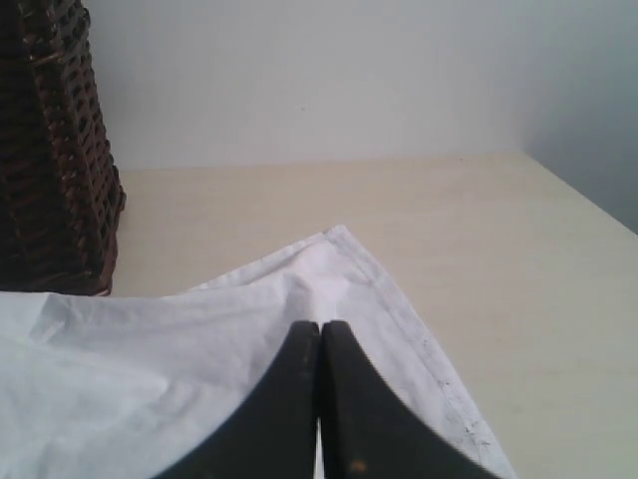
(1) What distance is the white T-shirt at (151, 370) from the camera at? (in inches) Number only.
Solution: 14.2
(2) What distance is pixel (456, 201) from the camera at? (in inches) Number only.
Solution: 23.8
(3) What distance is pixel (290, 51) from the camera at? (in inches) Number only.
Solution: 24.3
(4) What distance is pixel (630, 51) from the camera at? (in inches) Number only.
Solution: 26.6
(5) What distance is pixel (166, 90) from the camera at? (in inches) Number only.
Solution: 24.6
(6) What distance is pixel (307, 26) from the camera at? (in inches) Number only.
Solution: 23.8
